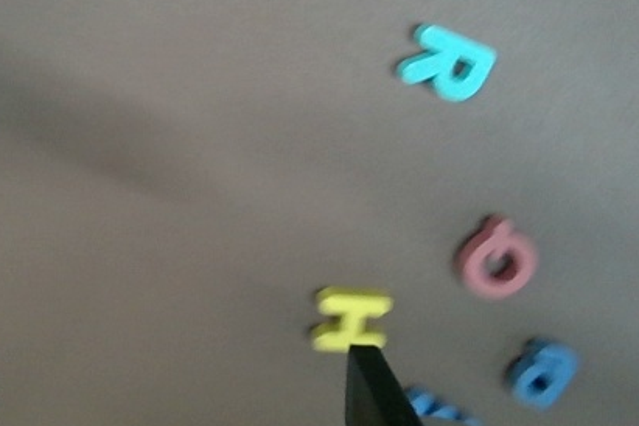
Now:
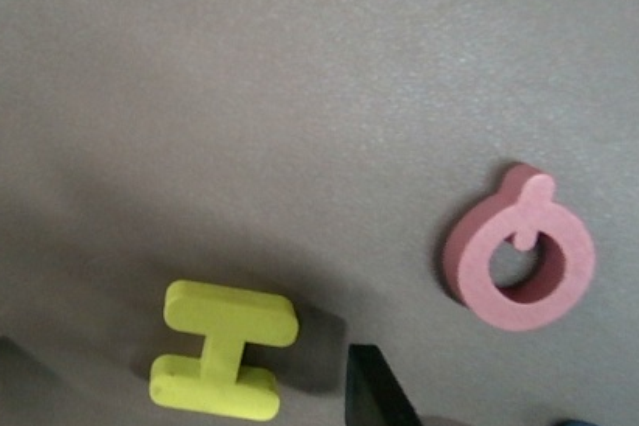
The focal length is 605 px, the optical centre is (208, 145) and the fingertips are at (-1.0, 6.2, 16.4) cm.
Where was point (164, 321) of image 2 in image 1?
[316, 308]
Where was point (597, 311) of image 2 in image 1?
[545, 281]
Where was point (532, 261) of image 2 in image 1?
[505, 262]
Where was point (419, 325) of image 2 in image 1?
[446, 298]
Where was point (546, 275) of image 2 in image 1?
[513, 268]
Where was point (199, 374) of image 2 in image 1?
[340, 331]
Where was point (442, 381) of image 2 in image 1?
[461, 325]
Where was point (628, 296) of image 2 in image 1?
[561, 272]
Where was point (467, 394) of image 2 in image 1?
[475, 330]
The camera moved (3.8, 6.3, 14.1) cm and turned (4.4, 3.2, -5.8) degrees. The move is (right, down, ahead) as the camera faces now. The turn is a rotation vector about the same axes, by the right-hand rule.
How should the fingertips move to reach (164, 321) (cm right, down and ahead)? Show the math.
Same point in image 1: (316, 308)
Lens distortion: small
Without the rotation = (316, 308) rotated by (-4.4, -3.2, 5.8) degrees = (264, 366)
Shift in x = 264 - 164 = 100 px
Pixels from centre = 264 - 208 = 56 px
Depth = (focal length × move right - pixels from centre × move ahead) / shift = (605 × 3.8 - 56 × 14.1) / 100 = (2299 - 789.6) / 100 = 1509.4 / 100 = 15.1 cm
Right of the camera = (x - centre x) × depth / focal length = (164 - 208) × 15.1 / 605 = -1.1 cm
Down from the camera = (y - centre y) × depth / focal length = (321 - 145) × 15.1 / 605 = 4.4 cm
Offset = (right, down, depth) - fingertips = (-1.1, 4.4, 15.1) - (-1.0, 6.2, 16.4) = (-0.1, -1.8, -1.3) cm
If I closed now, would that point be between the fingertips? no
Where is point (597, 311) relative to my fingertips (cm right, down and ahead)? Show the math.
Same point in image 1: (545, 281)
Lens distortion: small
Without the rotation = (545, 281) rotated by (-4.4, -3.2, 5.8) degrees = (491, 358)
Shift in x = 491 - 597 = -106 px
Pixels from centre = 491 - 208 = 283 px
Depth = (focal length × move right - pixels from centre × move ahead) / shift = (605 × 3.8 - 283 × 14.1) / (-106) = (2299 - 3990.3) / (-106) = -1691.3 / (-106) = 16.0 cm
Right of the camera ≈ 10.5 cm
Down from the camera ≈ 4.4 cm
Offset = (right, down, depth) - fingertips = (10.5, 4.4, 16.0) - (-1.0, 6.2, 16.4) = (11.5, -1.8, -0.4) cm
If I closed now, would that point be between the fingertips? no
